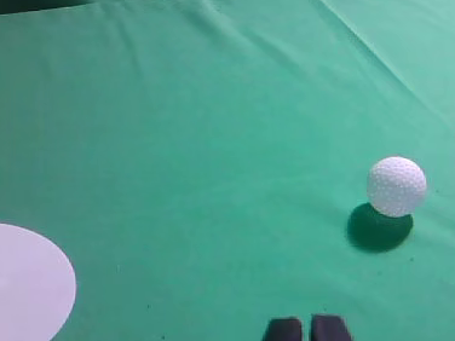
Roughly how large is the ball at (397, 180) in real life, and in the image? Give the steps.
Actual size ≈ 3.8 cm
Opposite edges: (397, 157), (397, 217)
Apparent size = 217 - 157 = 60 px
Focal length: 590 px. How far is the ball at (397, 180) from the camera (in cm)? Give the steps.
Distance from the camera = focal length × actual size / apparent size = 590 × 3.8 / 60 = 37.4 cm
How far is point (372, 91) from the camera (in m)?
0.528
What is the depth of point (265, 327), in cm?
32.9
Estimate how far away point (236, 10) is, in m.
0.652
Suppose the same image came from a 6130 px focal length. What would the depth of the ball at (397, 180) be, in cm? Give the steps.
Distance from the camera = focal length × actual size / apparent size = 6130 × 3.8 / 60 = 388.2 cm
